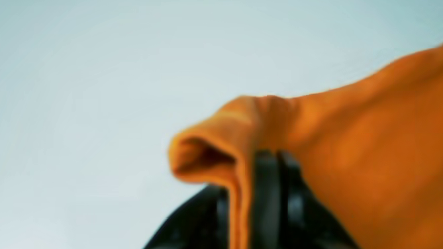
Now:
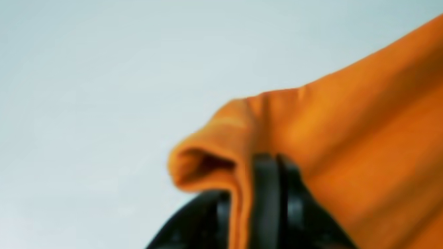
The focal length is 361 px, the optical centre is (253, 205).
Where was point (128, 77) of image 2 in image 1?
[121, 161]
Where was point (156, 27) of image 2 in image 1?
[153, 106]
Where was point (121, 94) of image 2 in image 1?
[113, 180]
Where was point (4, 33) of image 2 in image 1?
[1, 119]
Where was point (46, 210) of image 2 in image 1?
out of view
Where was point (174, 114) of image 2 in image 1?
[167, 200]
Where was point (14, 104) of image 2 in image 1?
[5, 195]
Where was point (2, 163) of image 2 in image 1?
out of view
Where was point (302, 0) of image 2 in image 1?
[306, 69]
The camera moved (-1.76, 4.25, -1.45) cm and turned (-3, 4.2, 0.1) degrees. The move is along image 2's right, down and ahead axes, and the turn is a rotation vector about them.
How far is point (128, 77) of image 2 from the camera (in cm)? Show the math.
Match in image 1: (121, 161)
Lens distortion: small
Without the rotation = (121, 161) rotated by (3, -4.2, -0.1) degrees = (89, 140)
Shift in y = 140 − 77 = 63 px
Pixels from centre = 140 − 205 = -65 px
Depth = (focal length × move down − pixels from centre × move ahead) / shift = (361 × 4.25 − (-65) × (-1.45)) / 63 = (1534.25 − 94.25) / 63 = 1440 / 63 = 22.9 cm
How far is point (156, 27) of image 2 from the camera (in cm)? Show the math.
Match in image 1: (153, 106)
Lens distortion: small
Without the rotation = (153, 106) rotated by (3, -4.2, -0.1) degrees = (122, 83)
Shift in y = 83 − 27 = 56 px
Pixels from centre = 83 − 205 = -122 px
Depth = (focal length × move down − pixels from centre × move ahead) / shift = (361 × 4.25 − (-122) × (-1.45)) / 56 = (1534.25 − 176.9) / 56 = 1357.35 / 56 = 24.2 cm
